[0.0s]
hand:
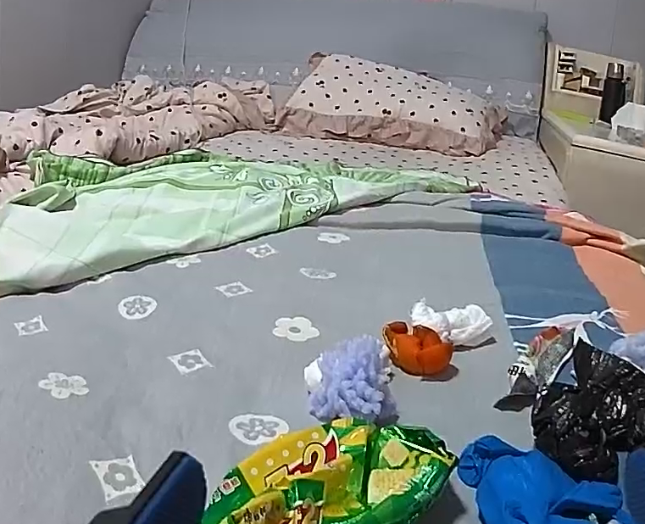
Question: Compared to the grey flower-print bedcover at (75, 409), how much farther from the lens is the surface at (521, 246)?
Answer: 33.9cm

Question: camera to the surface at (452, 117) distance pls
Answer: 171.4cm

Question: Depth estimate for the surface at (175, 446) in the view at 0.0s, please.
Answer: 35.7cm

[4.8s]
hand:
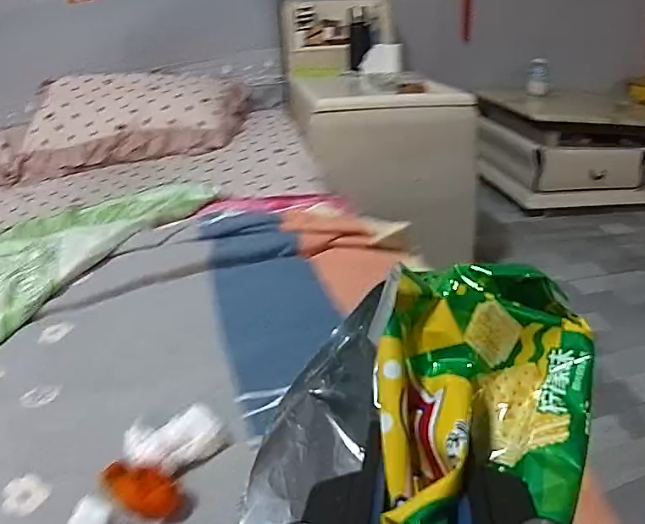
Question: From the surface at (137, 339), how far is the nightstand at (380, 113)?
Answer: 93.3cm

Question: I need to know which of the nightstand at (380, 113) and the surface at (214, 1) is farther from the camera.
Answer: The surface at (214, 1)

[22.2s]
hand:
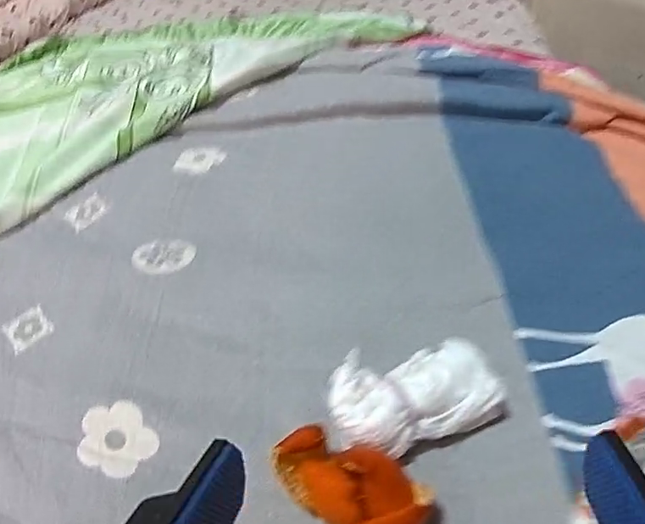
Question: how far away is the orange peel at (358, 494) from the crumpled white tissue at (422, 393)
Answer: 5.7cm

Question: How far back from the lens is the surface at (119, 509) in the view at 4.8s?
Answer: 36.5cm

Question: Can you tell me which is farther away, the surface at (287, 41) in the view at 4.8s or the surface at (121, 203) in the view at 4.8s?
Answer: The surface at (287, 41) in the view at 4.8s

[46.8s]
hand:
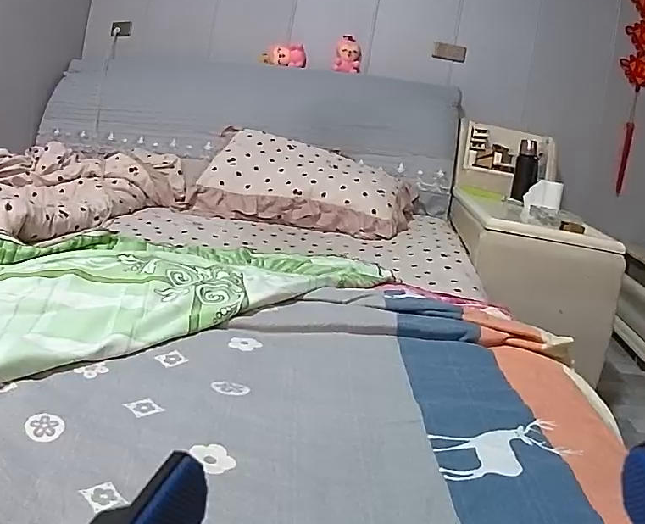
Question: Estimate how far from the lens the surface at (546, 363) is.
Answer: 69.3cm

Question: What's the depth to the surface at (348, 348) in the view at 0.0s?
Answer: 37.8cm

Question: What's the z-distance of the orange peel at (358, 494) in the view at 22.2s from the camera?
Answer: 19.9cm

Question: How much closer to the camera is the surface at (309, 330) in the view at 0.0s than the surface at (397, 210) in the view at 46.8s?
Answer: 127.2cm

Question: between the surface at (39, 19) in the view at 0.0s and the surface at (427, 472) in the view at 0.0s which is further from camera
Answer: The surface at (39, 19) in the view at 0.0s

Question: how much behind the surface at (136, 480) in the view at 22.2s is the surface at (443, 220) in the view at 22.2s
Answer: 12.8cm

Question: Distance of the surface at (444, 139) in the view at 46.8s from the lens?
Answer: 214.6cm

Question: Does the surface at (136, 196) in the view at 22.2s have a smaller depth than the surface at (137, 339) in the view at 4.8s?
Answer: Yes

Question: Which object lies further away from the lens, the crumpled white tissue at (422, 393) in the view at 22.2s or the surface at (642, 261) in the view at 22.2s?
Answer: The surface at (642, 261) in the view at 22.2s

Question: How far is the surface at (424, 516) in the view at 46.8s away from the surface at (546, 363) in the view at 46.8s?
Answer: 38.4cm

